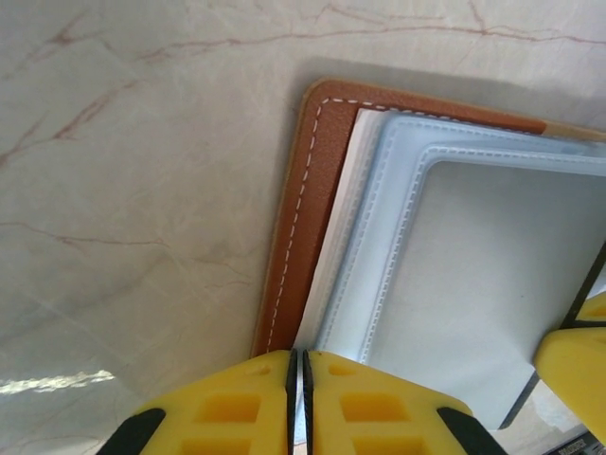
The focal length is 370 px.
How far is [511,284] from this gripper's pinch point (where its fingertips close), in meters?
0.058

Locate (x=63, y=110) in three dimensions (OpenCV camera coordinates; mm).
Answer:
(-32, -16, 50)

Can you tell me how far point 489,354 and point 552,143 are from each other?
0.058 m

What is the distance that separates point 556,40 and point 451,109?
0.040 m

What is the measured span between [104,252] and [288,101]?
0.040 meters

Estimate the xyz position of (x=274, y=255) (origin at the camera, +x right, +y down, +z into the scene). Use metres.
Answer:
(-0.005, 0.006, 0.077)

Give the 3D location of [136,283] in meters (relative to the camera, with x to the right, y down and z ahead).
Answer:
(-0.029, 0.010, 0.067)

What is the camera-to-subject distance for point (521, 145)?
0.264ft

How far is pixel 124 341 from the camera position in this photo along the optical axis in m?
0.072

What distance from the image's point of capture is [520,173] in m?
0.081

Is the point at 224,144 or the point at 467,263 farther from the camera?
the point at 467,263

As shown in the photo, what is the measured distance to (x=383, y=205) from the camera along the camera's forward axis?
0.077 metres

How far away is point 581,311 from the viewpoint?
3.96 inches

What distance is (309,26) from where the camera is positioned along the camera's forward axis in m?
0.060

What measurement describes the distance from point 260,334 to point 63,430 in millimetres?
44

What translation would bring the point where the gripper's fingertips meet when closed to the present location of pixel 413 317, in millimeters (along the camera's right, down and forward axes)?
(28, -13, 1)

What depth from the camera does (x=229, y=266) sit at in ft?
0.246

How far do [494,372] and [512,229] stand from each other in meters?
0.047

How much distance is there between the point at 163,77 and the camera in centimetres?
5.4

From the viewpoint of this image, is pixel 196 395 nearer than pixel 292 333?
Yes

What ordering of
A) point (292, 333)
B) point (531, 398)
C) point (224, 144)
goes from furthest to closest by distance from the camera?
1. point (531, 398)
2. point (292, 333)
3. point (224, 144)

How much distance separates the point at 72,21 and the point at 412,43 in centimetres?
5.6

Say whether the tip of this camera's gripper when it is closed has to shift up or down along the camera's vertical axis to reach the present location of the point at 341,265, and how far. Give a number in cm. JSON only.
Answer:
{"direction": "up", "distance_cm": 2.7}

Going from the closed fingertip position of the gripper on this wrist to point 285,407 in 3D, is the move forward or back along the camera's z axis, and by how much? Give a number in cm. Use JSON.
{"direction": "back", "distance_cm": 3.0}

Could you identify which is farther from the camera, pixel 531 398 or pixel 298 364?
pixel 531 398

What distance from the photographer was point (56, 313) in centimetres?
6.3

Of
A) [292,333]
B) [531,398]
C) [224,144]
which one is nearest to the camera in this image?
[224,144]
